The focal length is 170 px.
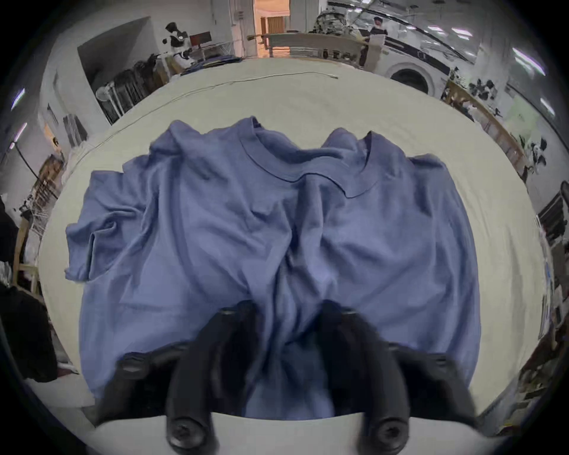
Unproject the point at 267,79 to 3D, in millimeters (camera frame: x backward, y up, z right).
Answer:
(-287, 338, -39)

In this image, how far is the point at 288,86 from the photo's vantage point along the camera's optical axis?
0.860ft

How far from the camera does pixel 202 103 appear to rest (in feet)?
0.763

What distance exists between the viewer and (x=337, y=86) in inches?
10.95

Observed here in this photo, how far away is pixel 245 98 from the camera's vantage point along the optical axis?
231 millimetres

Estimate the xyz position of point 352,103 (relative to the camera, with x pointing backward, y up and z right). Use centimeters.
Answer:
(-23.4, 22.5, 12.1)

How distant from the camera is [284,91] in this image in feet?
0.806

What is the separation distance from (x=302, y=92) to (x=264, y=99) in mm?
77

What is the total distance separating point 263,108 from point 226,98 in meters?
0.098

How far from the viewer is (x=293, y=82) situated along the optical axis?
0.905ft

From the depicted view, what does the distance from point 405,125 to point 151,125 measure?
1.538ft

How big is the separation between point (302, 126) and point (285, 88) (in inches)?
6.22

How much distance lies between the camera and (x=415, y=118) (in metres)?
0.240

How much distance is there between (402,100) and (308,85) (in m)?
0.272

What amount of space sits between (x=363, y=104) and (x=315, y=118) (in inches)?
5.44

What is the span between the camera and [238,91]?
0.819ft

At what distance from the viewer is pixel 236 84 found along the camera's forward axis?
274mm

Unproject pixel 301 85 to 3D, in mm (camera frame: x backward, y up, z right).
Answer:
(-268, 297, 34)
